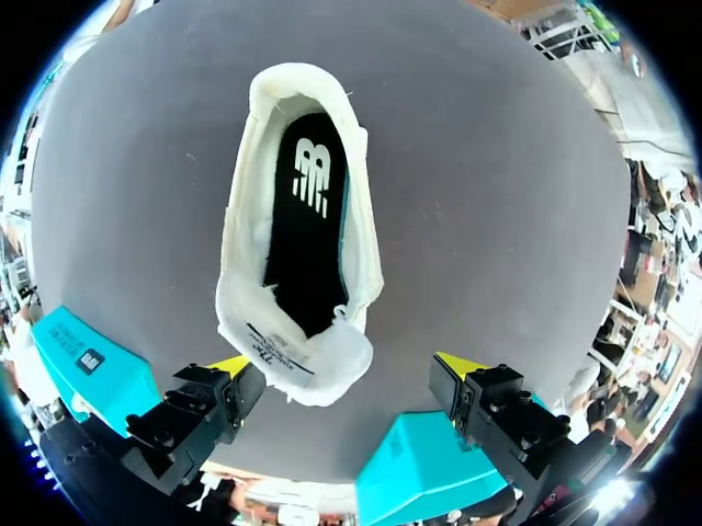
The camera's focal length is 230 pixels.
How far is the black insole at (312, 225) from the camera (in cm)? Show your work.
True size ≈ 5.2 cm
Endpoints: (272, 225), (341, 225)
Size in pixels = 341 - 272 = 69 px
Distance = focal length * true size / size in pixels = 230 * 5.2 / 69 = 17.3 cm
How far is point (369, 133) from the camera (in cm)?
18.9
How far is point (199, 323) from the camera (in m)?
0.23
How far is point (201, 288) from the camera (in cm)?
21.8
